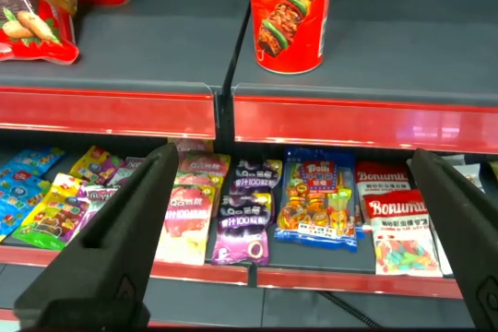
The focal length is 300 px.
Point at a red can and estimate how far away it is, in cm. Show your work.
Pixel: (288, 19)
Opposite edges: (254, 36), (323, 36)
Span in pixels = 323 - 254 = 69 px
True span ≈ 5.9 cm
Depth = focal length * true span / span in pixels = 300 * 5.9 / 69 = 25.7 cm
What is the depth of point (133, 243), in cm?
8.5
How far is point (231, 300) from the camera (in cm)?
90.9
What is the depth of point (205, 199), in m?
0.63
